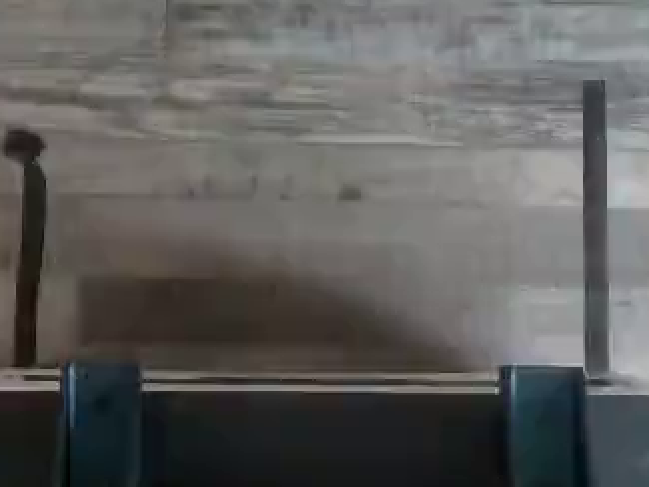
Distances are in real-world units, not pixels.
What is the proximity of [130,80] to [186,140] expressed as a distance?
6.8 cm

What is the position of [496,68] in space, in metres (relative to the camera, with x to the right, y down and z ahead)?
(0.141, -0.143, 0.999)

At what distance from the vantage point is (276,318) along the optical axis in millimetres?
993

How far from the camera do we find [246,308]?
992 millimetres

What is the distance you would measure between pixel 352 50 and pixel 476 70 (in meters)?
0.103

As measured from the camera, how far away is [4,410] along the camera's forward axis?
0.672m

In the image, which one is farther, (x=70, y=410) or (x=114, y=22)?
(x=114, y=22)

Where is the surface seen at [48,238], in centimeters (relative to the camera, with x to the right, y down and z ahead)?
(-22.8, -0.4, 98.3)

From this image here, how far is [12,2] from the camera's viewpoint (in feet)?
3.209

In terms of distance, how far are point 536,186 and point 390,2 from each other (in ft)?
0.631

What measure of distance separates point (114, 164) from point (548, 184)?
356mm

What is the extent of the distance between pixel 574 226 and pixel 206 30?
1.120 ft

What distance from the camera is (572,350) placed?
39.60 inches

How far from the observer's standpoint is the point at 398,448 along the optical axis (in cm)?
67.6

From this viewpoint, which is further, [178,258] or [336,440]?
[178,258]

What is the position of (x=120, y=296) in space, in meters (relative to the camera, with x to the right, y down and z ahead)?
(-0.168, 0.044, 0.987)

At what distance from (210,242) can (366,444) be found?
353 millimetres

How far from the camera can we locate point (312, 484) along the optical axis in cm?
67.3

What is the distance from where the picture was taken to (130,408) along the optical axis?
0.642 meters

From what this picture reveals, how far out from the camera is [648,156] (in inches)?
39.62

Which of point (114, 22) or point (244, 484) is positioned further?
point (114, 22)
